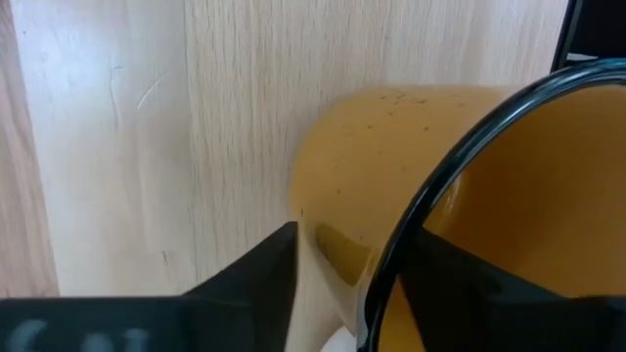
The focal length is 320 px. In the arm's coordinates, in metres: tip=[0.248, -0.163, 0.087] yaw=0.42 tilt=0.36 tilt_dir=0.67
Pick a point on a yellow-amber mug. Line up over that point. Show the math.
Yellow-amber mug: at (472, 264)
Going straight down, the gripper lands at: (279, 173)
Offset right in the image ≈ 0.012 m
Offset up in the image ≈ 0.010 m, after correcting for the viewing angle (in raw pixels, the point is below the landing spot)
Image right, in the arm's axes = (cos(yaw), sin(yaw)) = (cos(0.42), sin(0.42)) = (0.913, 0.408)
Image up, in the arm's axes = (-sin(yaw), cos(yaw)) = (-0.408, 0.913)
Move = offset right × image right + offset up × image up = 0.012 × (0.913, 0.408) + 0.010 × (-0.408, 0.913) = (0.007, 0.014) m
Goal = tip + move = (0.248, -0.163) + (0.007, 0.014) = (0.255, -0.149) m
Length of the move = √(0.007² + 0.014²) = 0.016 m
Lined up to begin with (within 0.02 m)? 0.016 < 0.02, so yes
